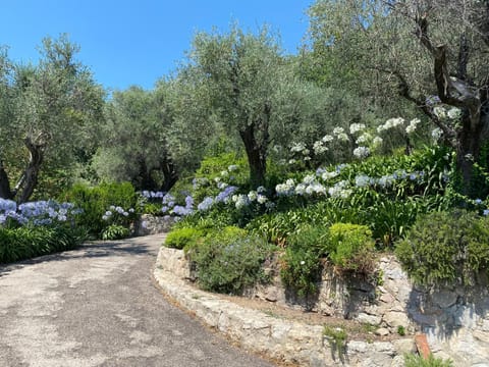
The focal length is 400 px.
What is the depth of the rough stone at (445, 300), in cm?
491.8
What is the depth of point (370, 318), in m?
5.480
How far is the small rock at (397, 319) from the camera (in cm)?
522.3
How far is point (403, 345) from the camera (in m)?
4.809
